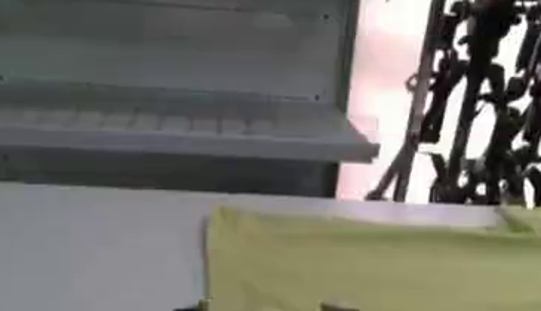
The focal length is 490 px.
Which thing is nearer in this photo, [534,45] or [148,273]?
[148,273]

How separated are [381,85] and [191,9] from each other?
1.773ft

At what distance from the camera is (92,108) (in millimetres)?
1026

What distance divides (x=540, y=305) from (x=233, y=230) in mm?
235

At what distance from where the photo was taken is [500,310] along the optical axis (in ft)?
1.105

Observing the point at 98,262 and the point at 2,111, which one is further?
the point at 2,111

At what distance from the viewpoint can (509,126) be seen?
0.983m

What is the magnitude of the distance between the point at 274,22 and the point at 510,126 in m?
0.576

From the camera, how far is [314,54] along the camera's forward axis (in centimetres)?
125.3

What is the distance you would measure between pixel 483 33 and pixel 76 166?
38.89 inches

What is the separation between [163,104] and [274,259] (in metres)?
0.807

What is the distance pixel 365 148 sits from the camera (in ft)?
3.152

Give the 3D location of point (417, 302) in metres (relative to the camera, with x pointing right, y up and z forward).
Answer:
(0.100, -0.101, 0.334)

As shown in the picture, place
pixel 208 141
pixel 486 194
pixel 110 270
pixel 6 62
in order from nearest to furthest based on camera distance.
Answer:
pixel 110 270, pixel 208 141, pixel 486 194, pixel 6 62

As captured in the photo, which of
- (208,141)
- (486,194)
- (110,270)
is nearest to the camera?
(110,270)

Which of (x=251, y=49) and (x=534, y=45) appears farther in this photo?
(x=251, y=49)

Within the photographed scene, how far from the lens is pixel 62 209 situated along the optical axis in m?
0.420

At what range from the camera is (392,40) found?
1.340 meters

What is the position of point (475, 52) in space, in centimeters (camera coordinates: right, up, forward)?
(43.2, 21.6, 109.0)

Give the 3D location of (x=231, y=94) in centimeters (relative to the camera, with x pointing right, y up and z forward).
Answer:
(-10.1, 15.4, 125.9)

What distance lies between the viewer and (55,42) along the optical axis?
1.169m

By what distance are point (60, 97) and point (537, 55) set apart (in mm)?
977

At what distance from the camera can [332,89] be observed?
128.4cm
